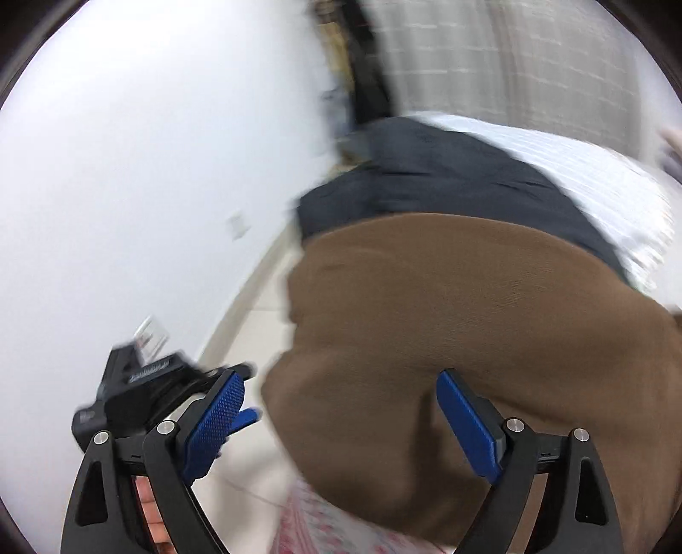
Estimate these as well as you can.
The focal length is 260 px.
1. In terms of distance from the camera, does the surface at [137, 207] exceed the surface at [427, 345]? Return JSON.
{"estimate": true}
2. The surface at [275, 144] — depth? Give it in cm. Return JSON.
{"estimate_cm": 112.0}
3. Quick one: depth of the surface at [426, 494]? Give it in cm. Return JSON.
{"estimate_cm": 9.6}
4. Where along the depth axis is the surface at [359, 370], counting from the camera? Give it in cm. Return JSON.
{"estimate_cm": 12.7}
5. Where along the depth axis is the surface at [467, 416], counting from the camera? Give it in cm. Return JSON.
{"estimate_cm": 7.9}
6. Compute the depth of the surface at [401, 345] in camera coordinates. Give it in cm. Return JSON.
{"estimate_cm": 12.0}
